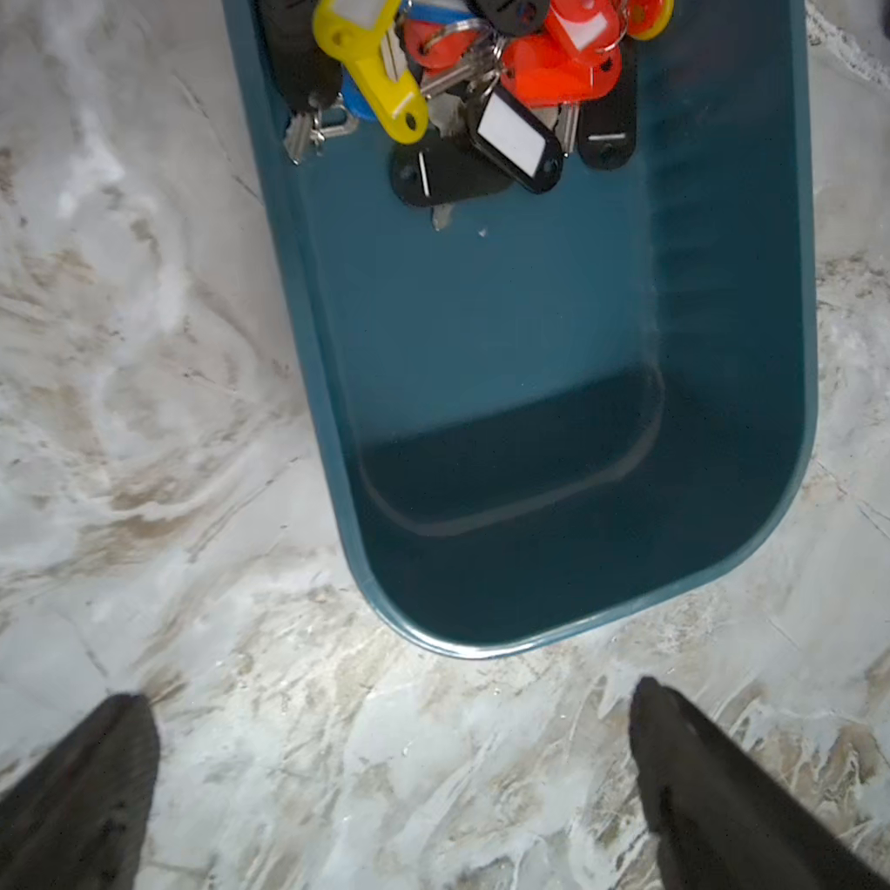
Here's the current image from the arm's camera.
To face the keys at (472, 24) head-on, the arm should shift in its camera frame up.
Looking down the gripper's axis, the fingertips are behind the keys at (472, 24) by sixteen centimetres.
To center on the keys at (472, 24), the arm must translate right.
